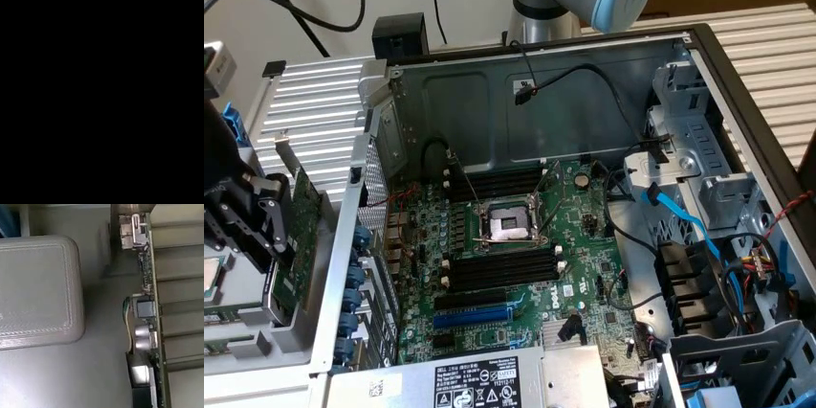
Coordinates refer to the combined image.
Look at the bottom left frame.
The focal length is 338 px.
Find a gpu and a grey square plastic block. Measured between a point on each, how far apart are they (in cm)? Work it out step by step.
Gpu: at (147, 388), depth ≈ 14.7 cm
Grey square plastic block: at (26, 292), depth ≈ 8.5 cm
Difference across the image ≈ 5.1 cm
Depth difference = 14.7 - 8.5 = 6.2 cm
Distance = √(difference across the image² + depth difference²) = √(5.1² + 6.2²) = 8.0 cm
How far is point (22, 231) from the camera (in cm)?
18.7
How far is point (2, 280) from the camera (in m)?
0.084
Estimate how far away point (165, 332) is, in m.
0.235
